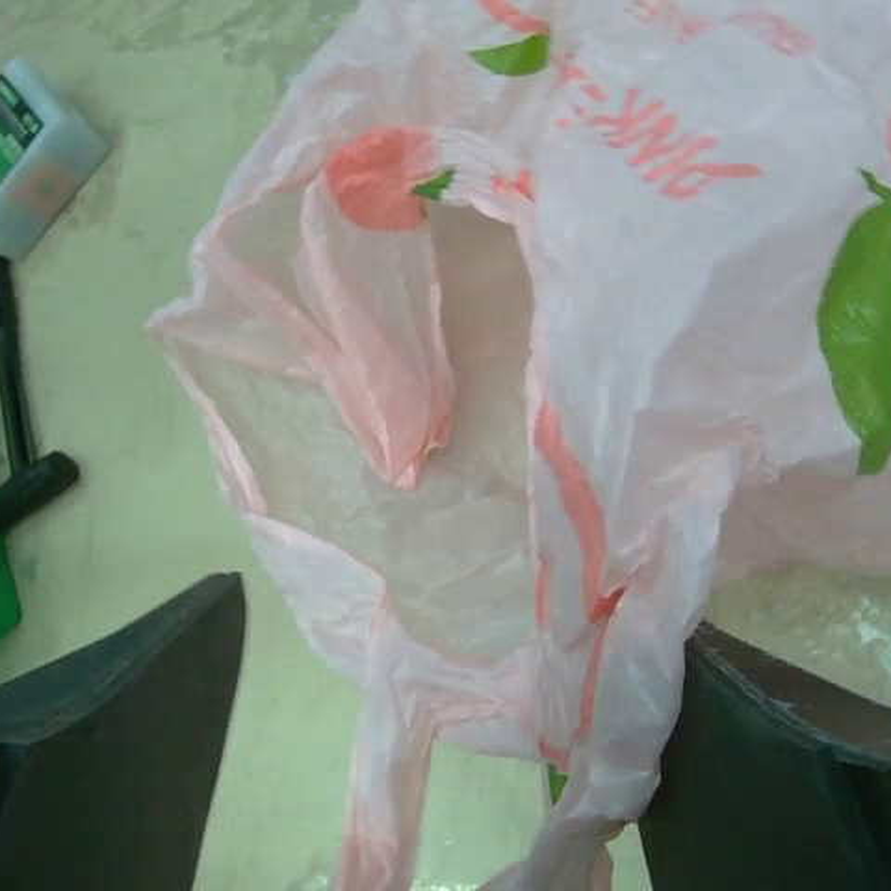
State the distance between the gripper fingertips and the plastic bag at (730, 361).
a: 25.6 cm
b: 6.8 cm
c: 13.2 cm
b

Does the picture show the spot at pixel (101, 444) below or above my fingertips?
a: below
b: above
b

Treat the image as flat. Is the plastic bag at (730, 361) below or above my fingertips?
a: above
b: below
a

